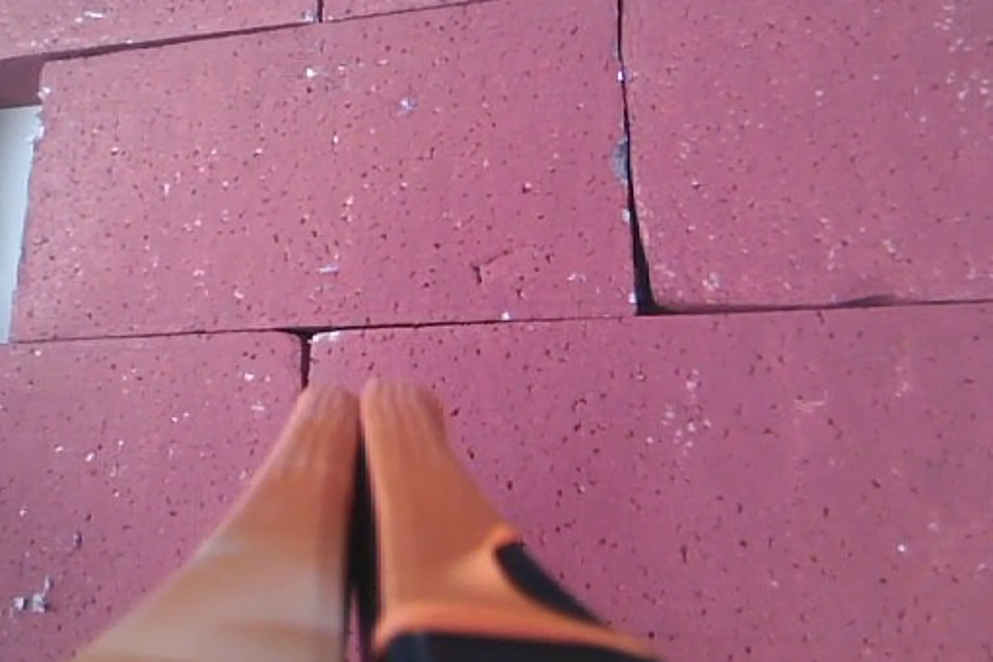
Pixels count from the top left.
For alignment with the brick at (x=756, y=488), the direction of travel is right.
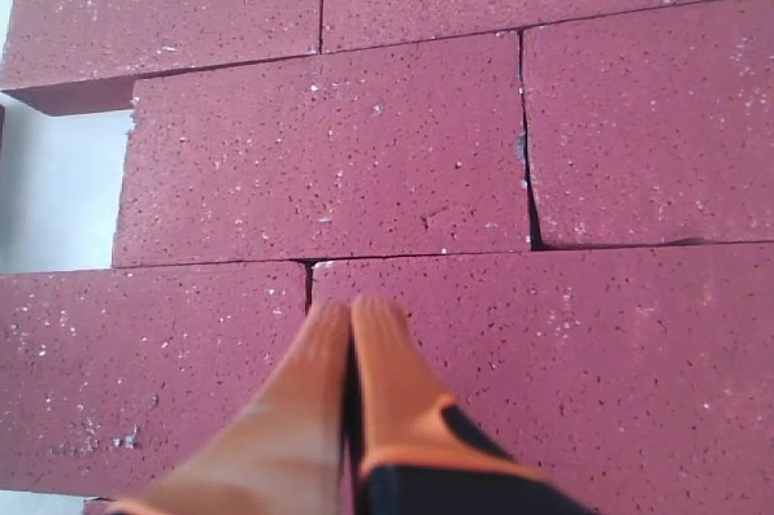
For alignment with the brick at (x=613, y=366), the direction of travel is right.
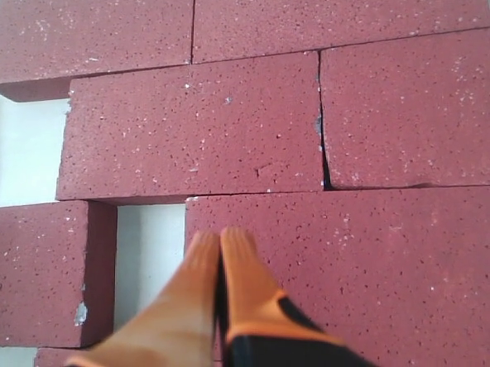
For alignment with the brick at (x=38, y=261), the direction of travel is left.
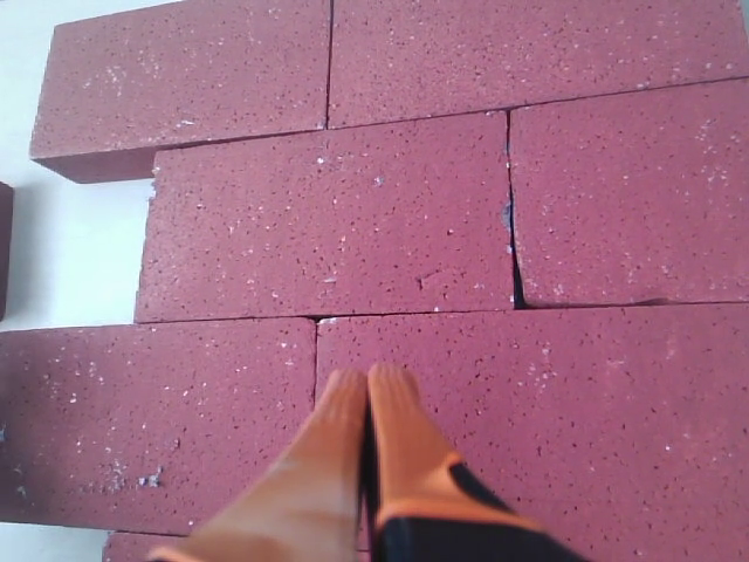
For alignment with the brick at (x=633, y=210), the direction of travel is right.
